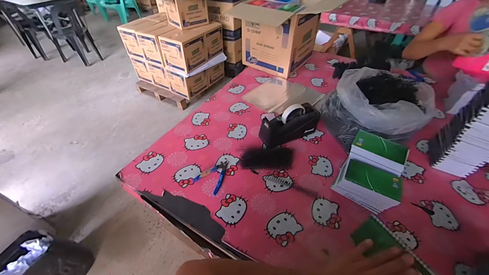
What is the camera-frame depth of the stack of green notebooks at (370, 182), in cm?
57.9
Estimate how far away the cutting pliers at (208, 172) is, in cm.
64.7
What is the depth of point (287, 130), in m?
0.69
